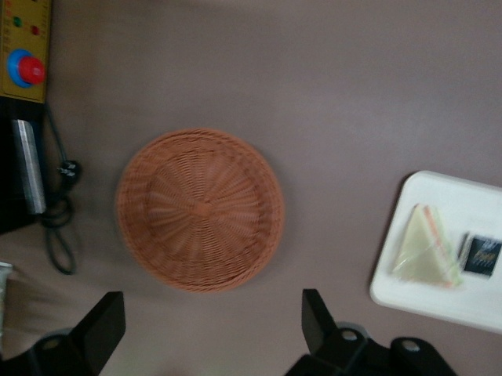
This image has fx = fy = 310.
Which thirds line could the triangular white-bread sandwich reach without crossing the centre of the frame: left or right?
Right.
To keep the triangular white-bread sandwich in view, which half of the photo should you cover, the left or right?
Left.
